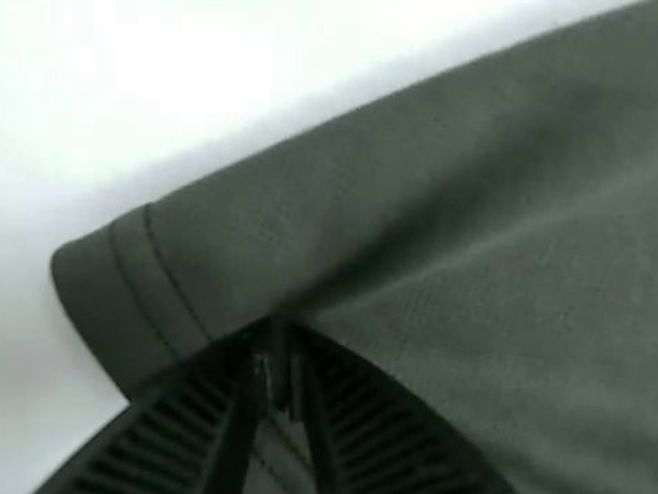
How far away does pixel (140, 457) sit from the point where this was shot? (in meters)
0.089 m
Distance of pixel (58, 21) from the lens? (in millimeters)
104 mm
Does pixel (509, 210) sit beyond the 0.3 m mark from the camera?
no
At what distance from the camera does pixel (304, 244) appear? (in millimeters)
122 mm
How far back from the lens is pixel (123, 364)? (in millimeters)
126 mm
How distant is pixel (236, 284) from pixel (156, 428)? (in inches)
1.4 in
